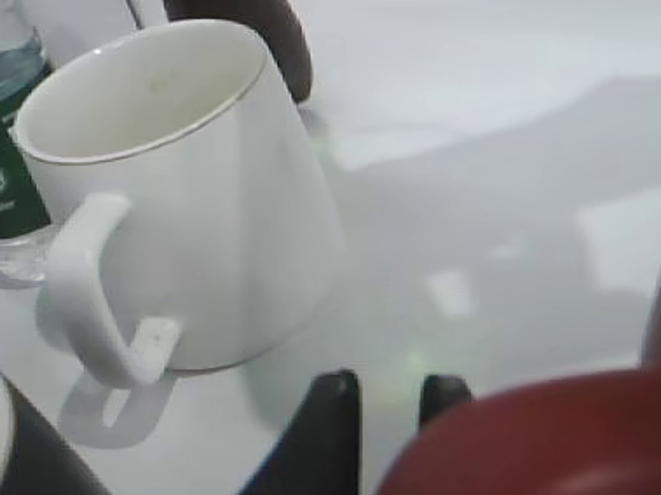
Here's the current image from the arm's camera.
what is distance of the white mug located at (185, 190) to the camera
(Unit: m) Round it. Leave out the unit.
=> 0.24
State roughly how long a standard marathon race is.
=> About 42 kilometres (26 miles)
Say the depth of point (199, 171). (Unit: m) Round it. Leave out the unit.
=> 0.24
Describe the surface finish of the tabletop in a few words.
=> Smooth, with soft reflections
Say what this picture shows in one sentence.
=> A white mug stands on a pale, reflective table beside a clear bottle with a green label, with dark gripper fingers and a rounded red object at the bottom edge.
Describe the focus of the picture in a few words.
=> Soft and slightly blurry
